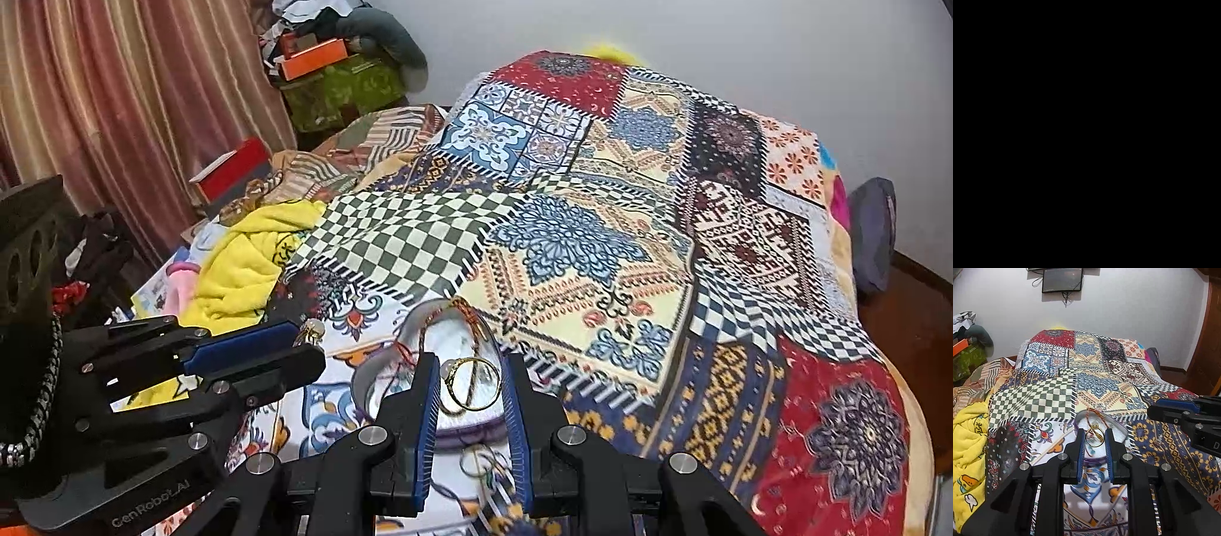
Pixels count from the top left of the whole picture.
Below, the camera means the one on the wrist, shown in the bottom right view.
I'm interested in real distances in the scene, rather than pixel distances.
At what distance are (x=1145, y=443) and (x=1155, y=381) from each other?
396 mm

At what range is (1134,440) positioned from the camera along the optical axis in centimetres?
24.0

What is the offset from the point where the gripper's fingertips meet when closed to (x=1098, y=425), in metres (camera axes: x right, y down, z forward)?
(0.012, 0.010, 0.104)

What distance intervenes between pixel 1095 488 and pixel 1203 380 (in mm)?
2163

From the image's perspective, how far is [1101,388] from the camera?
0.311 m

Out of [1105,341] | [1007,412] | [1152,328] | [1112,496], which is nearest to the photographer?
[1112,496]

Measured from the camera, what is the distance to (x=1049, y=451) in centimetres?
20.7

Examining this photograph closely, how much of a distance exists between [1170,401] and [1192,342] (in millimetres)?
2282

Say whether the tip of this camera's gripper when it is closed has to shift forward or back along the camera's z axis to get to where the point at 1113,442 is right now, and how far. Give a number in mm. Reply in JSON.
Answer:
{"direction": "back", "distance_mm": 35}

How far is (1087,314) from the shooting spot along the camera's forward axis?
1.141m

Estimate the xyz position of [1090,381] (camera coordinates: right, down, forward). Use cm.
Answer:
(1.0, -5.5, 33.2)

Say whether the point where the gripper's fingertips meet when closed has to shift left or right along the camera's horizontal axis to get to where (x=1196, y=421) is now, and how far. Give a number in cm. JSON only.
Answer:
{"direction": "right", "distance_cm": 8.5}

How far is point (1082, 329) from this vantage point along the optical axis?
1261 millimetres

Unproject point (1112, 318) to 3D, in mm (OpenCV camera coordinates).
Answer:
(271, -947, 1183)

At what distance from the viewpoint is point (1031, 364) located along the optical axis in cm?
46.6

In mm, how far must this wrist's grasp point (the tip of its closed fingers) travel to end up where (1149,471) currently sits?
74

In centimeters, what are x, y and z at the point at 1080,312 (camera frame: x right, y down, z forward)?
(-9.4, -95.6, 111.7)

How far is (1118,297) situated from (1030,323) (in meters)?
1.009

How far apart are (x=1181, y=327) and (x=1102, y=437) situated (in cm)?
202.8

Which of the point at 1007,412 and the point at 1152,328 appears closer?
the point at 1007,412

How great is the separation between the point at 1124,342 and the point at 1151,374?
1.001ft

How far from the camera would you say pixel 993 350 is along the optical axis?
1.196 m

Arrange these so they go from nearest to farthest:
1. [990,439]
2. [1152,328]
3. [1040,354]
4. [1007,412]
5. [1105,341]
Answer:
[990,439] < [1007,412] < [1040,354] < [1105,341] < [1152,328]

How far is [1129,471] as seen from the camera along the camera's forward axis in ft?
0.215

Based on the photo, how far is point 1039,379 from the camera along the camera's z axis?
46.7cm

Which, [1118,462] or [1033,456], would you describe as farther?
[1033,456]

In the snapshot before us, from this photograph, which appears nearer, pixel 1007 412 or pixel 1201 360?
pixel 1007 412
